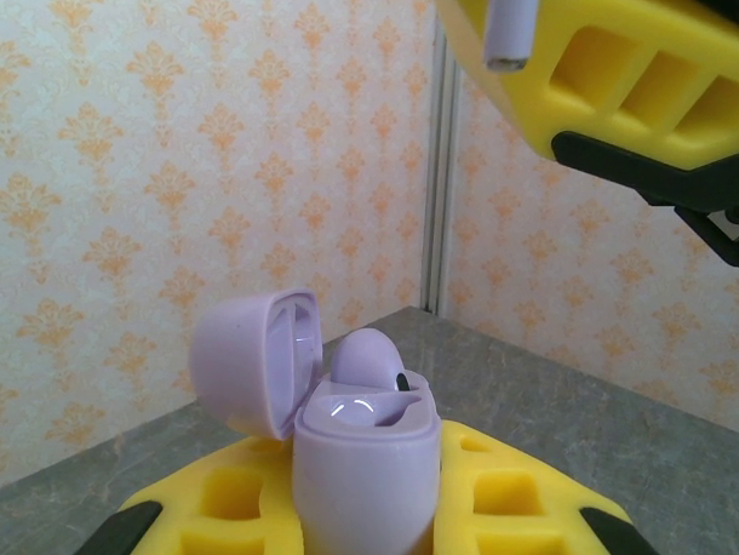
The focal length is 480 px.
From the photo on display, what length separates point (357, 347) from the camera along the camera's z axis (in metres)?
0.084

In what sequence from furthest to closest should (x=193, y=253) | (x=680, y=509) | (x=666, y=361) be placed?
(x=666, y=361)
(x=193, y=253)
(x=680, y=509)

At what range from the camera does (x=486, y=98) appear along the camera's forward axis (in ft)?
2.562

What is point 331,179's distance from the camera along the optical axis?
70.9 centimetres

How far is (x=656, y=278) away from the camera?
674mm

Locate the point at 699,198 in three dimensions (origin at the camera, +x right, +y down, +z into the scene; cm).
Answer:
(5.9, -1.4, 8.6)

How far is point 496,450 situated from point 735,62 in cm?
6.6

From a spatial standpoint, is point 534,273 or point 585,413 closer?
point 585,413

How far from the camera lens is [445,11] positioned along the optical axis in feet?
0.253

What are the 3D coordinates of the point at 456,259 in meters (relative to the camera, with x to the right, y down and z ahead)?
(0.164, -0.033, 0.906)

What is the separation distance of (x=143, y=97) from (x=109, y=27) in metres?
0.068

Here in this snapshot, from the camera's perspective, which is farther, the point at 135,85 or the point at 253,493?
the point at 135,85

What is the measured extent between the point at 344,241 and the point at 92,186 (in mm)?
375

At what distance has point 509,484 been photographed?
0.069 m

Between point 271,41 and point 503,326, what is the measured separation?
0.600 m

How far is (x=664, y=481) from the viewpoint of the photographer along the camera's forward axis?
513mm

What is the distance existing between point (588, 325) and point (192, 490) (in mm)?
791

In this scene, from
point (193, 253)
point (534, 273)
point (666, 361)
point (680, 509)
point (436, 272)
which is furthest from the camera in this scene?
point (436, 272)

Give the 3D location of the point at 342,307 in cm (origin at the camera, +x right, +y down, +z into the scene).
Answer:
(-4.5, 4.9, 79.6)

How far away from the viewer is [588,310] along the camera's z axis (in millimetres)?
754

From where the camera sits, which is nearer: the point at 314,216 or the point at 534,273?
the point at 314,216

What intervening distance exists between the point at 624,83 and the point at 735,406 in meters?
0.759

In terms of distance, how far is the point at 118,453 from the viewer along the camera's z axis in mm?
533
